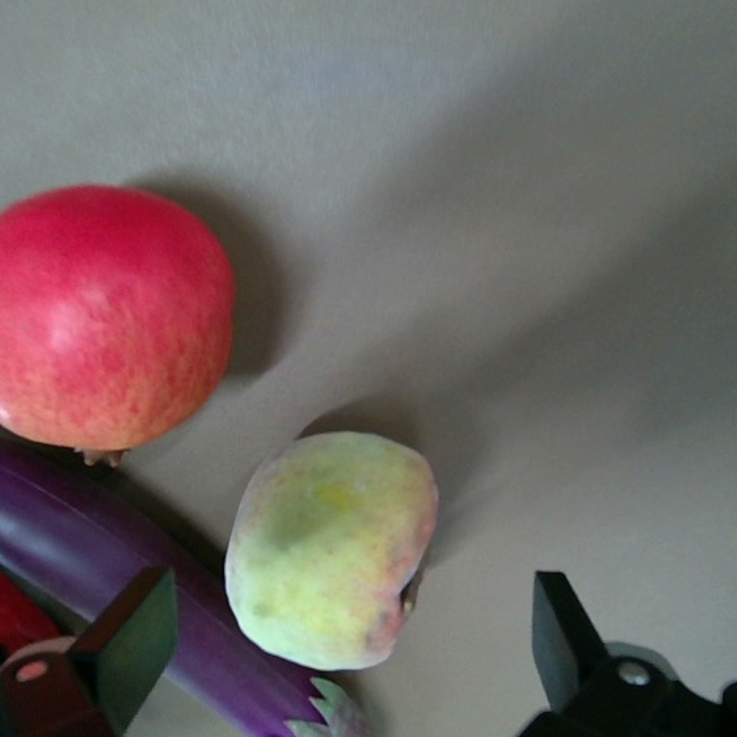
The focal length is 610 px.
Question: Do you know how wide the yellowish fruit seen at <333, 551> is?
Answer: 60 mm

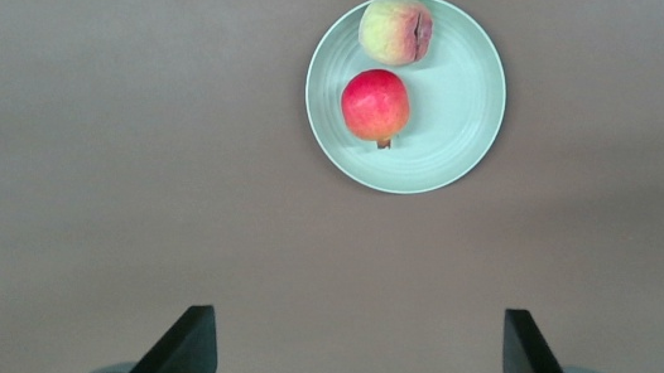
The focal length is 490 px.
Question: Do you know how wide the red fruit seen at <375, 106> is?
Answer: 73 mm

